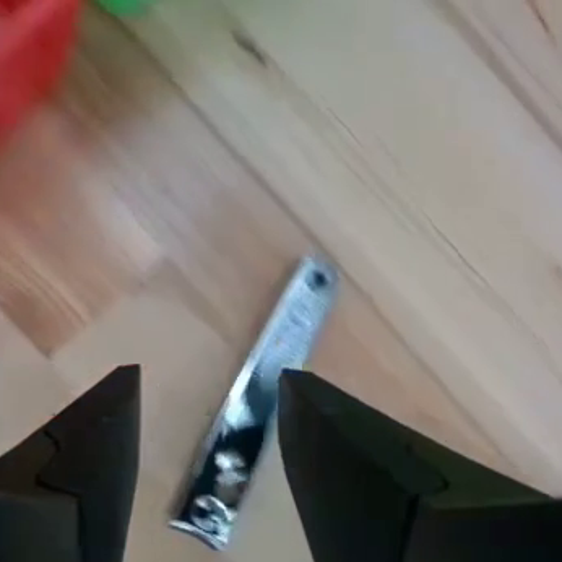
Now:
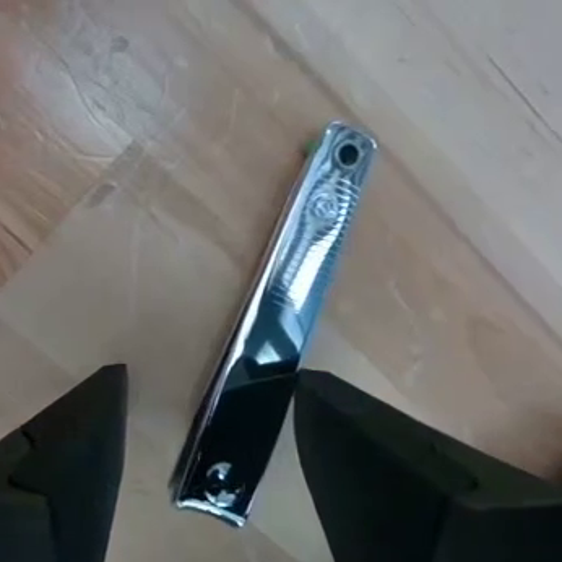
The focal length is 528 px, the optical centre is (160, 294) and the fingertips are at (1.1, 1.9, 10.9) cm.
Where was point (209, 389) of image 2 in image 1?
[204, 440]
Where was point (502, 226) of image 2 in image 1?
[437, 340]
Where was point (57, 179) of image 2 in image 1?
[110, 276]
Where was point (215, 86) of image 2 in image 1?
[228, 224]
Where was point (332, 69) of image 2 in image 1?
[314, 221]
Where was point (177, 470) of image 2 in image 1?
[173, 501]
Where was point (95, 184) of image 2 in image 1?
[135, 281]
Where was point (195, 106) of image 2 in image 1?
[212, 235]
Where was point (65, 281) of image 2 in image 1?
[106, 348]
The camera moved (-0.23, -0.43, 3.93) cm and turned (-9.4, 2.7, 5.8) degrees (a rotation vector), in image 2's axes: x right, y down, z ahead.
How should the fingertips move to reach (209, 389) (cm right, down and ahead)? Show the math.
In image 1: (204, 440)
Lens distortion: small
Corrected for the turn = (204, 440) rotated by (9.4, -2.7, -5.8) degrees = (188, 346)
Disparity in y = 346 - 389 = -43 px
Pixels from centre = 346 - 294 = 52 px
Depth = (focal length · move down - pixels from centre · move ahead) / disparity = (528 · (-0.43) - 52 · 3.93) / (-43) = (-227.04 - 204.36) / (-43) = -431.4 / (-43) = 10.0 cm
Right of the camera = (x - centre x) · depth / focal length = (209 - 160) · 10.0 / 528 = 0.9 cm
Down from the camera = (y - centre y) · depth / focal length = (389 - 294) · 10.0 / 528 = 1.8 cm
From the fingertips = (right, down, depth) - fingertips = (0.9, 1.8, 10.0) - (1.1, 1.9, 10.9) = (-0.2, -0.1, -0.9) cm
Between the fingers? yes
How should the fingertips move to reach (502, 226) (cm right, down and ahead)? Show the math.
In image 1: (437, 340)
Lens distortion: small
Corrected for the turn = (437, 340) rotated by (9.4, -2.7, -5.8) degrees = (406, 227)
Disparity in x = 406 - 502 = -96 px
Pixels from centre = 406 - 160 = 246 px
Depth = (focal length · move right - pixels from centre · move ahead) / disparity = (528 · (-0.23) - 246 · 3.93) / (-96) = (-121.44 - 966.78) / (-96) = -1088.22 / (-96) = 11.3 cm
Right of the camera = (x - centre x) · depth / focal length = (502 - 160) · 11.3 / 528 = 7.3 cm
Down from the camera = (y - centre y) · depth / focal length = (226 - 294) · 11.3 / 528 = -1.5 cm
From the fingertips = (right, down, depth) - fingertips = (7.3, -1.5, 11.3) - (1.1, 1.9, 10.9) = (6.2, -3.4, 0.4) cm
Between the fingers? no
